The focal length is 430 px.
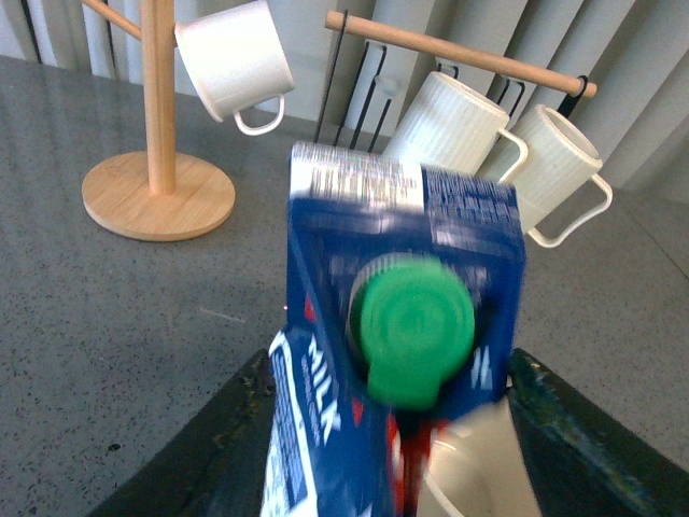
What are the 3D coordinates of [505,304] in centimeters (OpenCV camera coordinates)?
(3.6, 0.9, 9.7)

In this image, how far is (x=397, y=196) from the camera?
10.5 cm

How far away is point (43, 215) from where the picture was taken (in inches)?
13.58

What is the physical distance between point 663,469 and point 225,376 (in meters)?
0.255

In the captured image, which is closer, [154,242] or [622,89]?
[154,242]

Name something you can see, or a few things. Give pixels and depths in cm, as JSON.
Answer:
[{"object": "wooden mug tree", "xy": [160, 161], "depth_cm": 36.4}, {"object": "green cap", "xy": [411, 323], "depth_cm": 9.1}, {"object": "small plain white cup", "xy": [233, 59], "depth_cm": 29.8}]

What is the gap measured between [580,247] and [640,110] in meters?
0.234

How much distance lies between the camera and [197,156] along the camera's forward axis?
46.8 centimetres

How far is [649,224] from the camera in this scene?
26.25 inches

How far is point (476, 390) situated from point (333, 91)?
1.784 ft

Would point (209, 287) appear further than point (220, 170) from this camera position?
No

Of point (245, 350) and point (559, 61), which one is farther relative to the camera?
point (559, 61)

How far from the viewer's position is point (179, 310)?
12.23 inches

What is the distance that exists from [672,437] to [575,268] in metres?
0.210

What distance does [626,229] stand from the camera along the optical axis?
624 mm

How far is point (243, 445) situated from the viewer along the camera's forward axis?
3.05 inches

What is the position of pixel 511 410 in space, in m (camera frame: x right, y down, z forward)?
(0.036, 0.031, 0.091)

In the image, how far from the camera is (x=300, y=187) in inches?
4.04
